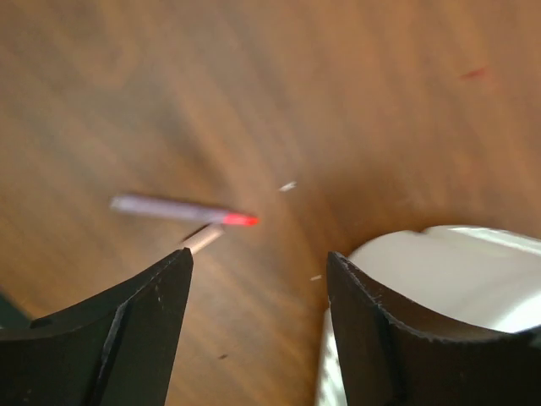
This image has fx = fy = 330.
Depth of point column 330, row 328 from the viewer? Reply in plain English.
Point column 330, row 328 has a depth from the camera of 278 millimetres.
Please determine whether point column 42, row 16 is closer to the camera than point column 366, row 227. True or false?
True.
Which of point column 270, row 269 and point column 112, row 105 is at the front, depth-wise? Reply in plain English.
Comparing point column 270, row 269 and point column 112, row 105, the smaller distance from the camera belongs to point column 112, row 105.
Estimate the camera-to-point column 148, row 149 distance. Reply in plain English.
Relative to the camera, point column 148, row 149 sits at a depth of 236 millimetres.
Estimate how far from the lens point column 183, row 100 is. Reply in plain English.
The estimated depth of point column 183, row 100 from the camera is 234 millimetres.
